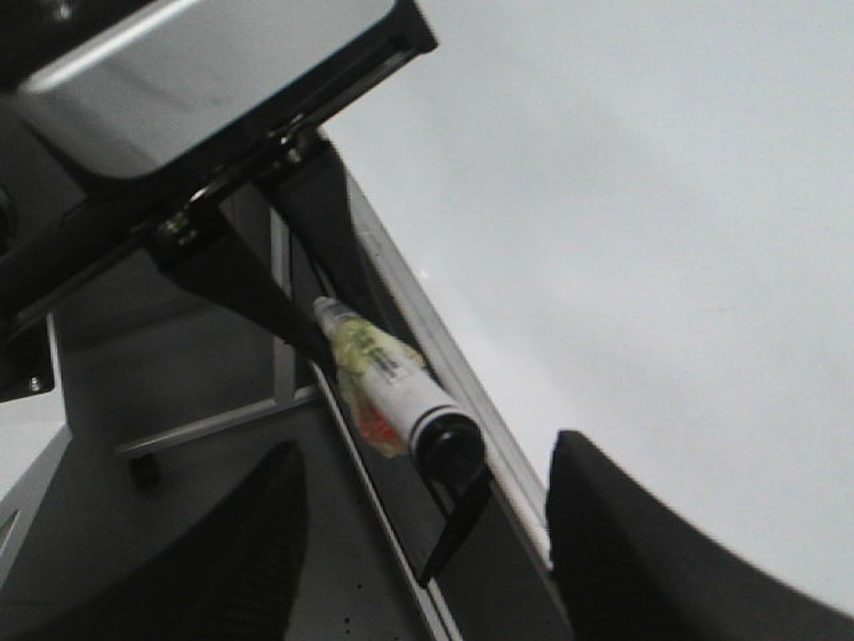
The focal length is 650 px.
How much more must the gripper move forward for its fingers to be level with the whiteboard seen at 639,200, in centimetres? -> approx. 25.9 cm
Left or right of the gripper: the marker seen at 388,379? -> left
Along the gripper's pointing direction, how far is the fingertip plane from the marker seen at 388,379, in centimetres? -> approx. 3.5 cm
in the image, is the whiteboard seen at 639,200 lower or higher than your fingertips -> higher
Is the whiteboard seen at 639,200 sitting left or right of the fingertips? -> right
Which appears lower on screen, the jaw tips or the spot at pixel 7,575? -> the spot at pixel 7,575
